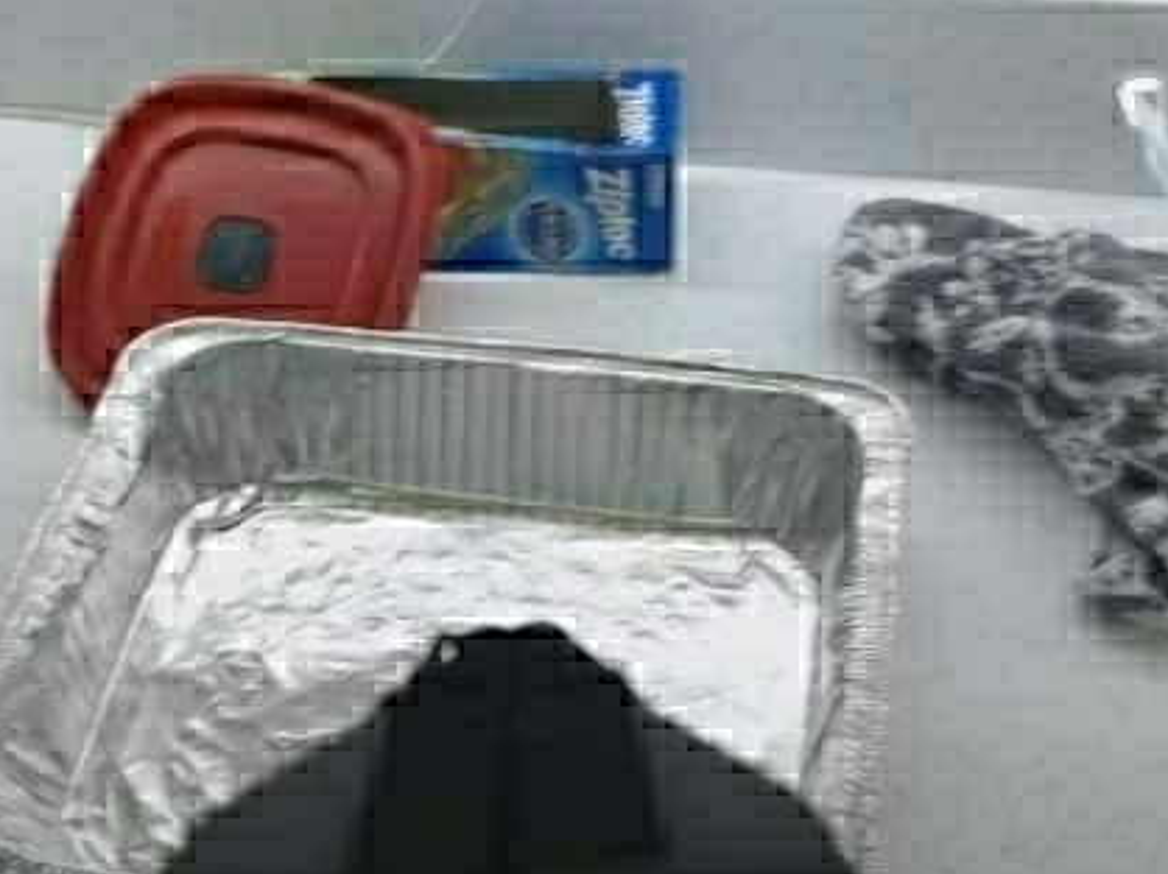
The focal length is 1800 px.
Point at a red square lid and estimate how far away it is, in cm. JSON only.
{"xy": [238, 196], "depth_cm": 66.7}
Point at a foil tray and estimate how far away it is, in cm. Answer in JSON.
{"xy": [289, 506], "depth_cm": 62.7}
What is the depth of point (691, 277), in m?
0.70
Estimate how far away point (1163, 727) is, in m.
0.55
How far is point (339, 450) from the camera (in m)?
0.63
